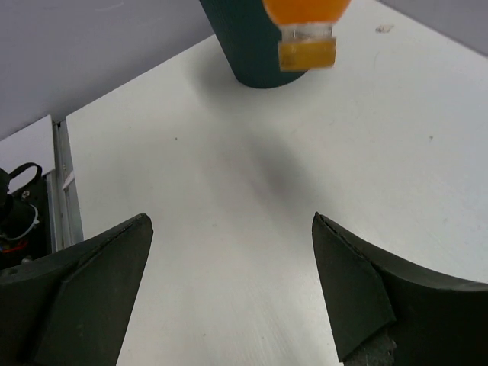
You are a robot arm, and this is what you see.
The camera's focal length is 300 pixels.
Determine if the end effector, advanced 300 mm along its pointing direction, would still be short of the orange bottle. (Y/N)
N.

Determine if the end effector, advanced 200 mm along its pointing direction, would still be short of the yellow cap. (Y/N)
N.

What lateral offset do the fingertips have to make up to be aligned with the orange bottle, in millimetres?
right 48

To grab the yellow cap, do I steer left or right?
right

